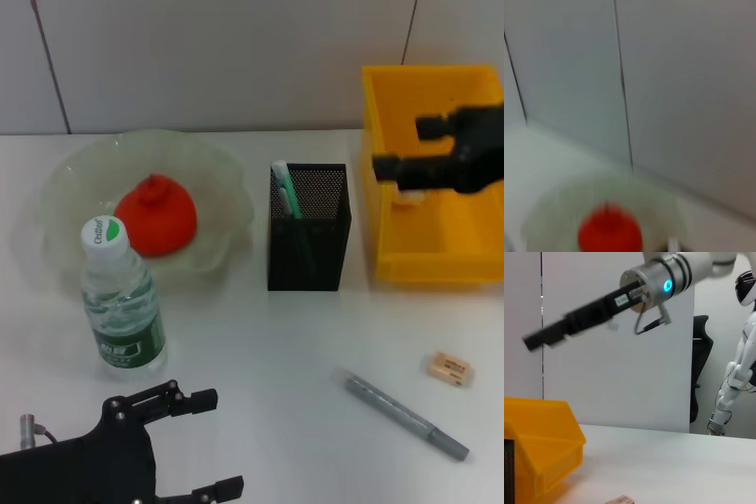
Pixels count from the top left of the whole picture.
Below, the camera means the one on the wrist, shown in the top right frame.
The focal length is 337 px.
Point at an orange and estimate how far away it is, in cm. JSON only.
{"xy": [607, 238], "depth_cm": 43.8}
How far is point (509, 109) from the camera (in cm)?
89.9
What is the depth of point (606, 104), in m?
0.644
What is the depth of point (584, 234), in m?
0.454
